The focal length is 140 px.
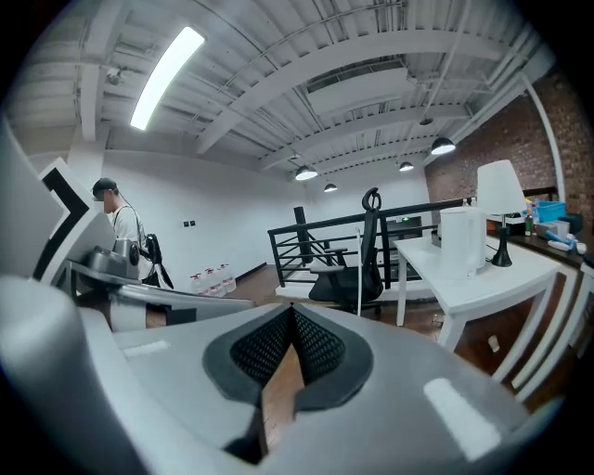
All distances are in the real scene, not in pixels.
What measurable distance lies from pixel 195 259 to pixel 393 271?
3219mm

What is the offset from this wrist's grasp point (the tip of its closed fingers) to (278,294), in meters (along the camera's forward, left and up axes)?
(1.922, 0.245, -0.865)

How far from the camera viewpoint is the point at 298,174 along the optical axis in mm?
2937

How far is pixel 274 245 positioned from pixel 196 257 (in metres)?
1.473

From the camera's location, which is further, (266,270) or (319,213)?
(319,213)

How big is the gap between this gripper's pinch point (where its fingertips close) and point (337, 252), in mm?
1409

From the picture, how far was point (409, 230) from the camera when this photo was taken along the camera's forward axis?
125.3 centimetres

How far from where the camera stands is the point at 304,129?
2.752 meters

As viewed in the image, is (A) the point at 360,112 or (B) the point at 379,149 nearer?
(A) the point at 360,112

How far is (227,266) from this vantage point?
8.452 ft

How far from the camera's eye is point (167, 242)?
1771 mm

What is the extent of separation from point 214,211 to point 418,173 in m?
7.462

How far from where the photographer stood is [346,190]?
19.302ft

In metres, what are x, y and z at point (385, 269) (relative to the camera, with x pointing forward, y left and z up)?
(1.371, -0.997, -0.389)

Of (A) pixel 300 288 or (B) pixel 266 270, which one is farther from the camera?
(B) pixel 266 270

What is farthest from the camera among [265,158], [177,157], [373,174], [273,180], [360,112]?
[373,174]

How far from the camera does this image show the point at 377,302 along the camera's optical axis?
4.443 feet

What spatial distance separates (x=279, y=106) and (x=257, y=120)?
504 millimetres

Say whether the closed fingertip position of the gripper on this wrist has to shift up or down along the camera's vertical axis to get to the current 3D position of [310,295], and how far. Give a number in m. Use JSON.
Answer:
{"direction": "down", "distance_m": 0.449}

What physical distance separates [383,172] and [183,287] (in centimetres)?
746.3

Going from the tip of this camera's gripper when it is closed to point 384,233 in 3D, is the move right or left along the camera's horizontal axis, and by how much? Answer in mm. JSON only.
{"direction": "right", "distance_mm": 943}

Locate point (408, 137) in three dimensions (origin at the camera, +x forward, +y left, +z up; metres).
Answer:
(3.124, -3.526, 3.012)

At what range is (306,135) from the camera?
119.15 inches

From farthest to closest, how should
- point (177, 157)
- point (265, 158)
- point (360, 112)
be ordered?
point (265, 158), point (360, 112), point (177, 157)

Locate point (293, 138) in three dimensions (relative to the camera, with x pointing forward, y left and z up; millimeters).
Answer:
(3045, 41, 2349)

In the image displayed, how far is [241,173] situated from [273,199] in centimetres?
128.2

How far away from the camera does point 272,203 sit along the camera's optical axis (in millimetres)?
4174
